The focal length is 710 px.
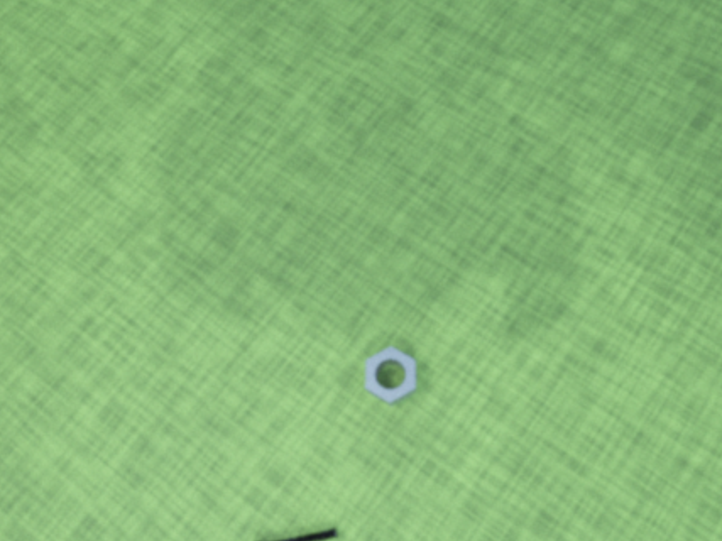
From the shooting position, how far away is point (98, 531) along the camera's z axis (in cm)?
27.5

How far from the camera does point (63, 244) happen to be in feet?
1.05

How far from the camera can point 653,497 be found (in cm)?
25.7

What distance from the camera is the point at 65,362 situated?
0.30m

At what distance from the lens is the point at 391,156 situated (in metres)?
0.32

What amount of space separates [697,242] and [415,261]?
0.12m

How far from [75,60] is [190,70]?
0.193 ft

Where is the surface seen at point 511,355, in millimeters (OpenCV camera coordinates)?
(61, 35, 282)

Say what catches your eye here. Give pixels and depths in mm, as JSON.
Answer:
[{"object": "nut", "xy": [379, 364], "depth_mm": 278}]

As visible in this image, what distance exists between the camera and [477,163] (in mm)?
315

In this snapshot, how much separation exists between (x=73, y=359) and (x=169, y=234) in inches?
2.62

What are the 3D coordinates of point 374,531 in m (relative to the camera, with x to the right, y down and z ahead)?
(0.005, 0.099, 0.264)

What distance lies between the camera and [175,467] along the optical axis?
281 millimetres

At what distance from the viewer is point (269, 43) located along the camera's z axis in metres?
0.35
